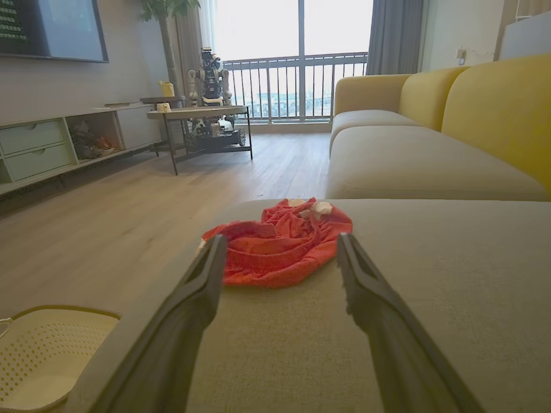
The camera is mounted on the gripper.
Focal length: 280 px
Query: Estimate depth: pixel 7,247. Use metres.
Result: 1.28 metres
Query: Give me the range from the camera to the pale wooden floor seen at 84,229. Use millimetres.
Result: 1429 millimetres
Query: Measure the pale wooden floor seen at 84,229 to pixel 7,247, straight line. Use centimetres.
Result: 32 centimetres
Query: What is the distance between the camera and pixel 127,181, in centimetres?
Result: 217 centimetres
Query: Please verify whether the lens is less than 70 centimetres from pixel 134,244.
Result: no
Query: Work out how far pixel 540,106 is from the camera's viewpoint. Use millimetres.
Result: 800 millimetres
